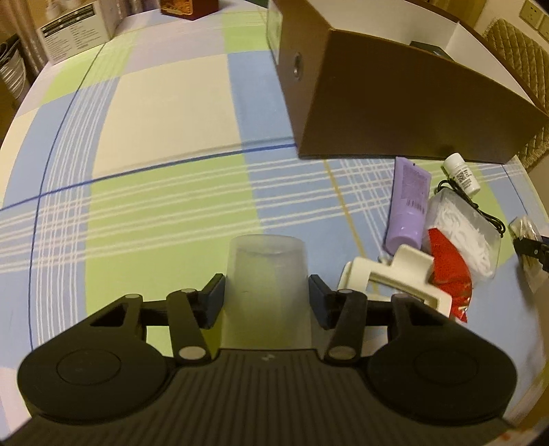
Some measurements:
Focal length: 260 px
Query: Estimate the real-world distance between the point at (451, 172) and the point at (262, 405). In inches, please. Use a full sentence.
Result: The direct distance between the point at (451, 172) and the point at (262, 405) works out to 10.8 inches.
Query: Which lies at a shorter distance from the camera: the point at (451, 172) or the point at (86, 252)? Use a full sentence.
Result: Of the two, the point at (451, 172) and the point at (86, 252), the one nearest the camera is the point at (86, 252).
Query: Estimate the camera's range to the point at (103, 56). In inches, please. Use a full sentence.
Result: The camera sees the point at (103, 56) at a depth of 11.2 inches.
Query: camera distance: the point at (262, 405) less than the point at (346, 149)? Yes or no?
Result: yes
